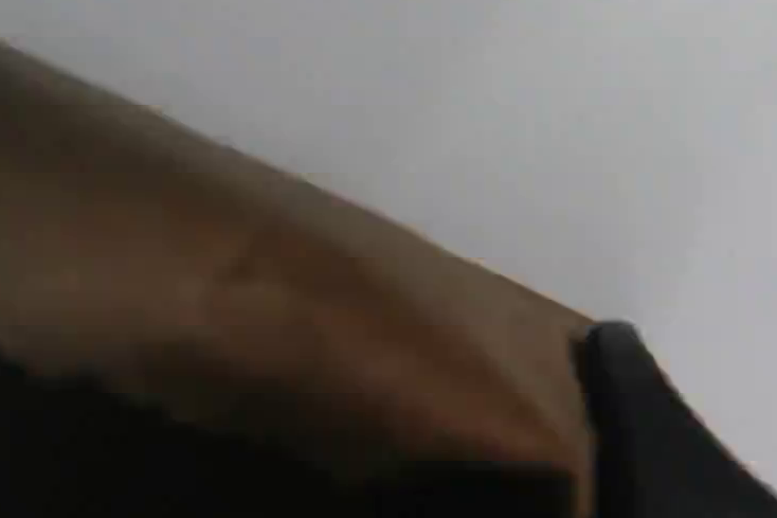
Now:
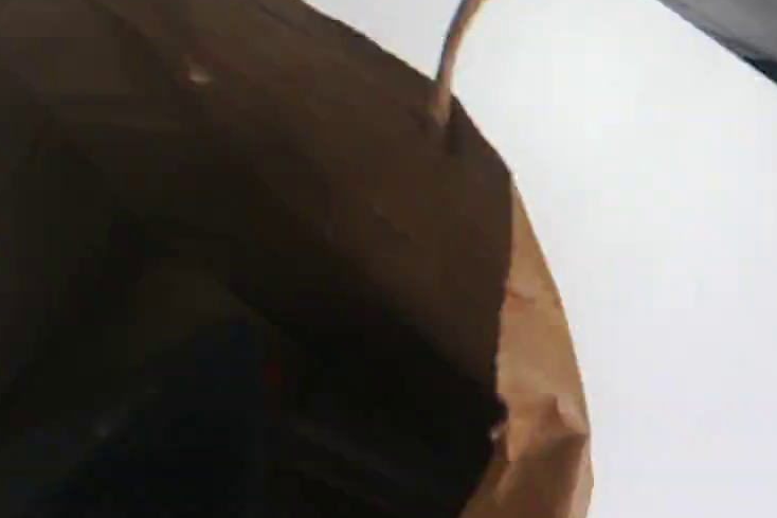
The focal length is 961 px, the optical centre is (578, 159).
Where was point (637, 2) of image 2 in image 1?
out of view
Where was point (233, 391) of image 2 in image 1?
on the gripper
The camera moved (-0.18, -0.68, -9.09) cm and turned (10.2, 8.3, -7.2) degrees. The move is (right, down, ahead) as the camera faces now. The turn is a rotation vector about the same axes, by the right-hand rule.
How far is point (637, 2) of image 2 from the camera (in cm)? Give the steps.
Match in image 1: out of view, so can't triangulate
Estimated depth ≈ 51.1 cm
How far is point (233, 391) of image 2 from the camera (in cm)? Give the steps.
Match in image 1: it moves with the camera, so can't triangulate
Estimated depth ≈ 10.9 cm
